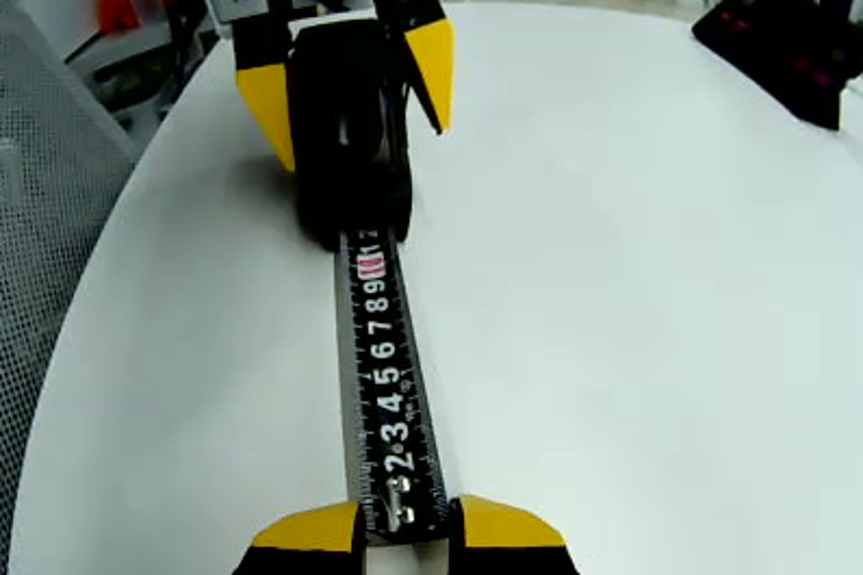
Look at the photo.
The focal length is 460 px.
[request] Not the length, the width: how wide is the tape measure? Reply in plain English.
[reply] I'd estimate 2.6 cm.
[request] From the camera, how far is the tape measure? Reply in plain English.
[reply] Somewhere near 12.1 cm.
